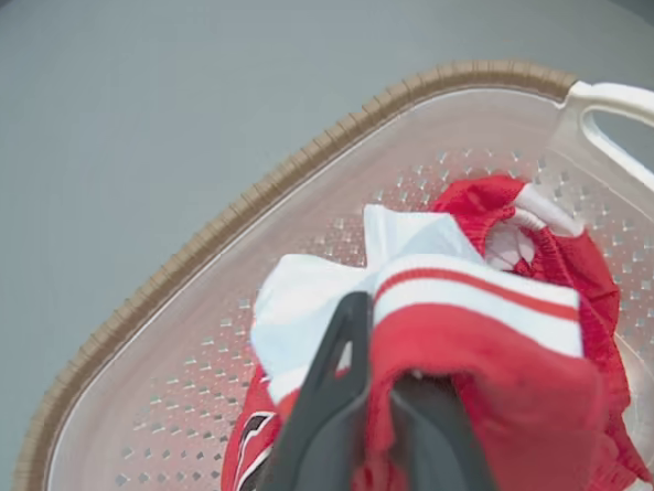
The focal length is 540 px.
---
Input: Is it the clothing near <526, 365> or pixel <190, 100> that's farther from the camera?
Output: pixel <190, 100>
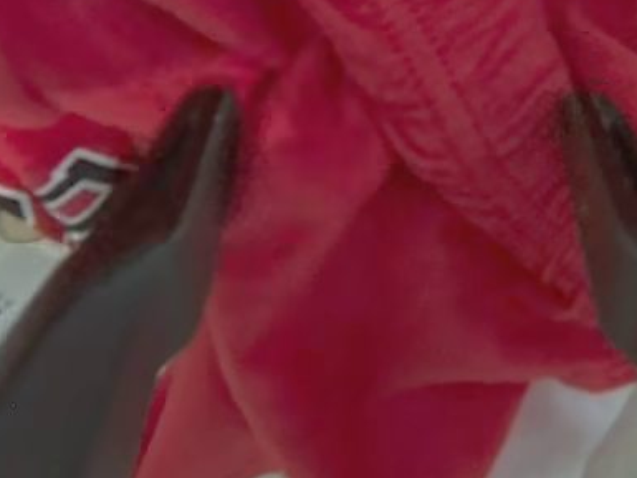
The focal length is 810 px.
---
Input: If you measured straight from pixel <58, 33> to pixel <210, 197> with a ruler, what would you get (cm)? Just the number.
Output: 2.7
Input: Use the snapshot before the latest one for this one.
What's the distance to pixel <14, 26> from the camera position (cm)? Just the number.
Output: 54.9
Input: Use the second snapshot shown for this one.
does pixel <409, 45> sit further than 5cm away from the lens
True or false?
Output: true
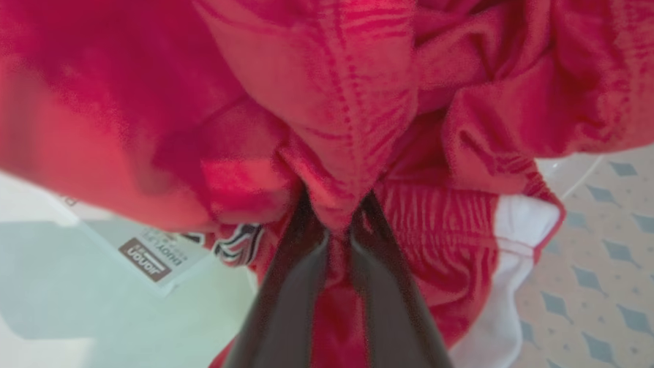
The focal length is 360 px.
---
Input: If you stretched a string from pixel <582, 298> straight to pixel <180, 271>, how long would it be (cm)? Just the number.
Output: 13.9
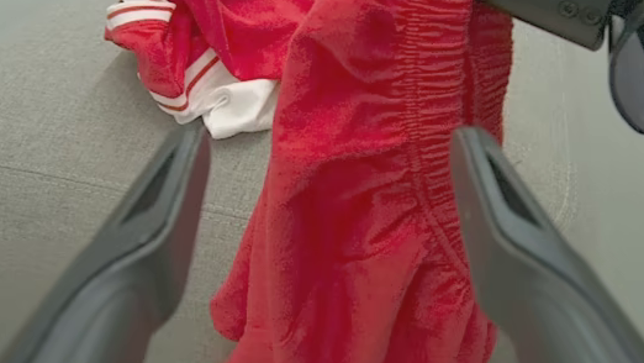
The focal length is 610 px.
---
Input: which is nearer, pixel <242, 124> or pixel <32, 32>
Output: pixel <242, 124>
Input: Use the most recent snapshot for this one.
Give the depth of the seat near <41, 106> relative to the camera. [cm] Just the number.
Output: 43.1
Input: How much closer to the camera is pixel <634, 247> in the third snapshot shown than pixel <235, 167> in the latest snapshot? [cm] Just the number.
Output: 27.4
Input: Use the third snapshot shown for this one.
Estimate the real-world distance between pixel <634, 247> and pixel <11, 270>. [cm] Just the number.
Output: 21.0
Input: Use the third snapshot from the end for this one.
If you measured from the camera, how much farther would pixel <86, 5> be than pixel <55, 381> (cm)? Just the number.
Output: 2.0
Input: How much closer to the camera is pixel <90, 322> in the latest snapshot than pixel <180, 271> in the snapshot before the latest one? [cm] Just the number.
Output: 6.4
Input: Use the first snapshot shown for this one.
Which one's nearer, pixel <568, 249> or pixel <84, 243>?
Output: pixel <568, 249>
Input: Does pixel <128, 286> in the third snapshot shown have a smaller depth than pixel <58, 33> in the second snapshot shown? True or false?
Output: false
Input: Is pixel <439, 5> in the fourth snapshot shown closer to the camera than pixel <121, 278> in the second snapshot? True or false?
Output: false
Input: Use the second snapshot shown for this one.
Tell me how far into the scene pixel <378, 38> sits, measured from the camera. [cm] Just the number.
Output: 8.9
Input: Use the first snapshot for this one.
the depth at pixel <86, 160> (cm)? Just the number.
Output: 47.1
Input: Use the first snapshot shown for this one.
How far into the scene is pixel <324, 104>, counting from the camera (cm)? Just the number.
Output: 43.6
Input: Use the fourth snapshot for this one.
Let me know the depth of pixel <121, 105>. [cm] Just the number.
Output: 42.6
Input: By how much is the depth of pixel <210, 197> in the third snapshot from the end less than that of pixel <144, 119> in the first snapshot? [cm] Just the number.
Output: 38.0
